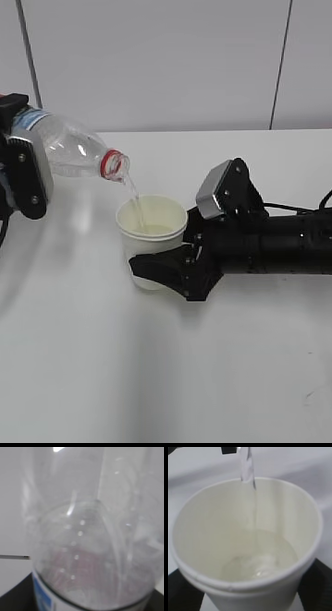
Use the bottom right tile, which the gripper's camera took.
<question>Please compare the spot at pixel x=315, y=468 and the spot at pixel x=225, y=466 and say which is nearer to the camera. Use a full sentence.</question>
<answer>In the depth comparison of the spot at pixel x=315, y=468 and the spot at pixel x=225, y=466, the closer one is the spot at pixel x=315, y=468.</answer>
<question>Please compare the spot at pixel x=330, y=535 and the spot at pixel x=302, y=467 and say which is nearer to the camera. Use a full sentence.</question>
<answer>In the depth comparison of the spot at pixel x=330, y=535 and the spot at pixel x=302, y=467, the closer one is the spot at pixel x=330, y=535.</answer>
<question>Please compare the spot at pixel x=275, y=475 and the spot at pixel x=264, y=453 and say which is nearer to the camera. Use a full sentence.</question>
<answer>In the depth comparison of the spot at pixel x=275, y=475 and the spot at pixel x=264, y=453, the closer one is the spot at pixel x=275, y=475.</answer>
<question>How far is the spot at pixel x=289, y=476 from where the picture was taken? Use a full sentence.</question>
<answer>From the lens, the spot at pixel x=289, y=476 is about 0.358 m away.</answer>
